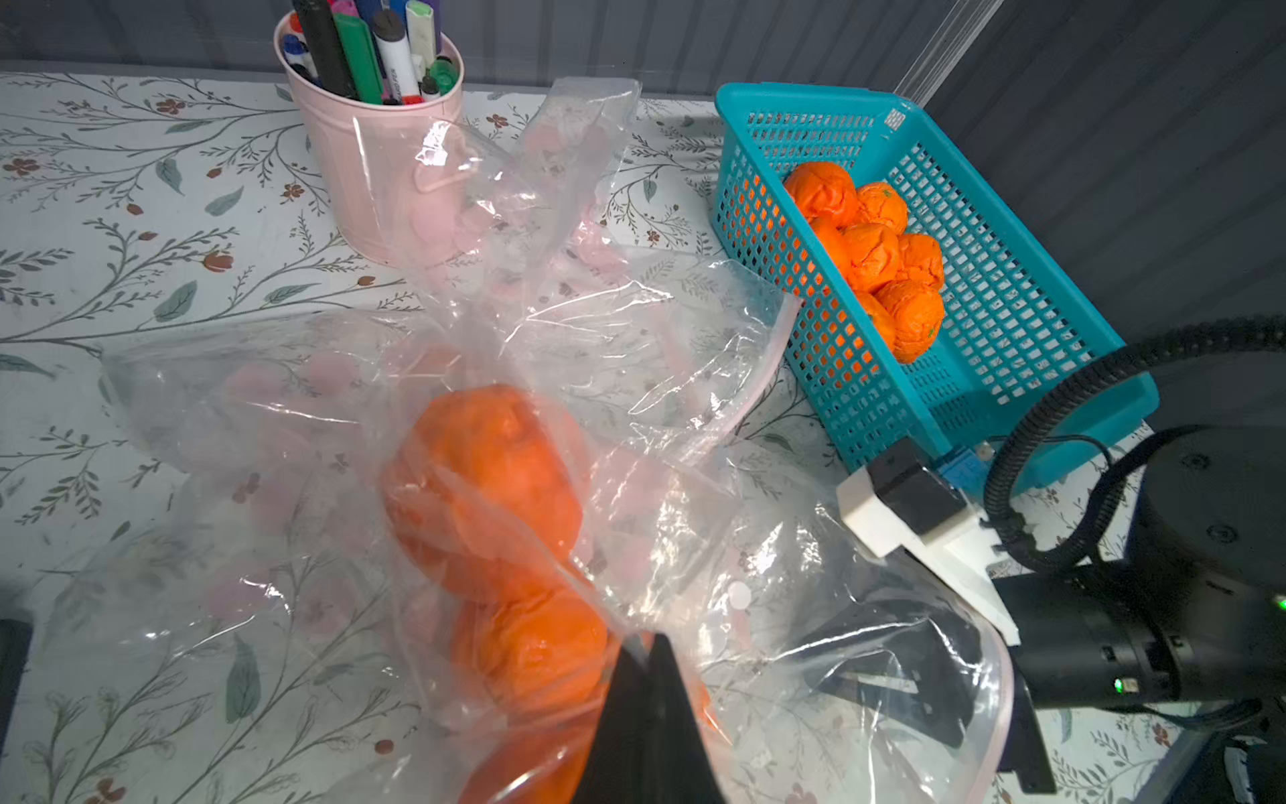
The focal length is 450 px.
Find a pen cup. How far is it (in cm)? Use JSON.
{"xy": [327, 112], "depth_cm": 23.7}
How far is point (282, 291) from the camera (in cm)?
29.6
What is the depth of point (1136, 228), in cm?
54.1
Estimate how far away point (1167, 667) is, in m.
0.191
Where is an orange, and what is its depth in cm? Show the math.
Pixel: (917, 311)
Edges: (903, 281), (925, 351)
Size in the image = sqrt((925 - 903)**2 + (351 - 281)**2) = 73 px
Actual size ~ 6.0 cm
Depth = focal length * actual size / size in the image = 450 * 6.0 / 73 = 37.0 cm
